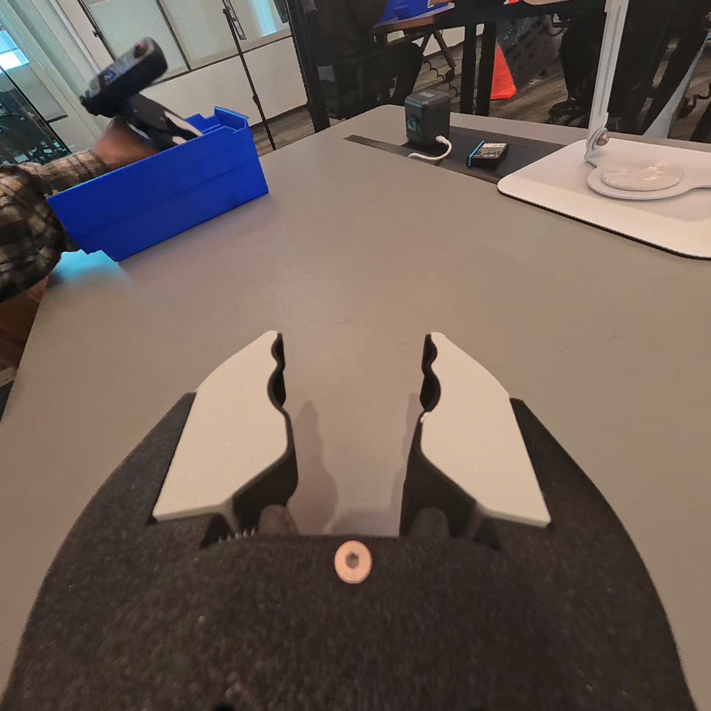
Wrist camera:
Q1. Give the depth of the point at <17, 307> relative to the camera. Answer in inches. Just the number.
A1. 23.9

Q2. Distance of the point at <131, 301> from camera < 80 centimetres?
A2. Yes

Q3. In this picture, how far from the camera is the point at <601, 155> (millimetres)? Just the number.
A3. 338

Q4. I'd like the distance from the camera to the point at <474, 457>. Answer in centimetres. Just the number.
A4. 7.2

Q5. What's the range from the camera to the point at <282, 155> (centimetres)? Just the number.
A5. 62.1

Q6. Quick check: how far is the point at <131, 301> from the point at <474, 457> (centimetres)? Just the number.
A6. 43.9

